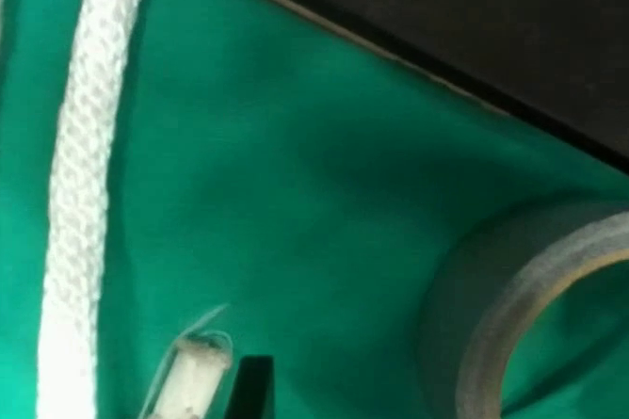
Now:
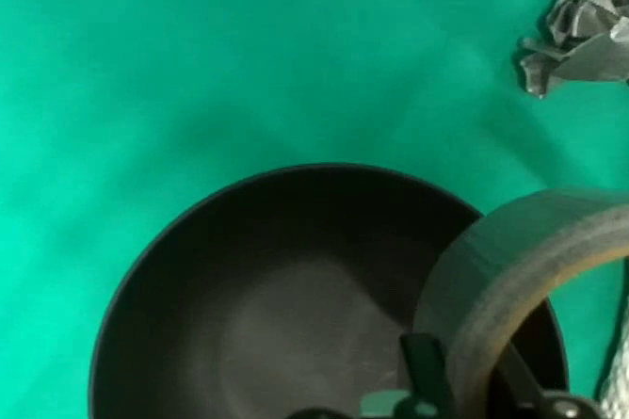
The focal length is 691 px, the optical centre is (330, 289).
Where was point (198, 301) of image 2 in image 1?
out of view
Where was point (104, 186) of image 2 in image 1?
out of view
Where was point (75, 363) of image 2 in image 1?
out of view
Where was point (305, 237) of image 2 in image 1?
out of view
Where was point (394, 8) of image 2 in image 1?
out of view
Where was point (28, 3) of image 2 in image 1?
out of view
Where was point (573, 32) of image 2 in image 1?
out of view
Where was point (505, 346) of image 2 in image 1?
on the gripper
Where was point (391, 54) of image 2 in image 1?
out of view
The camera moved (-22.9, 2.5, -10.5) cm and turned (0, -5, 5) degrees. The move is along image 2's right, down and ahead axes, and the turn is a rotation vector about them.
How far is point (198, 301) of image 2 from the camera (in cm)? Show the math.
Same point in image 1: out of view, so can't triangulate
Depth ≈ 28.0 cm
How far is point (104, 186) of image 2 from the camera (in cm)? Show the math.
Same point in image 1: out of view, so can't triangulate
Depth ≈ 29.3 cm
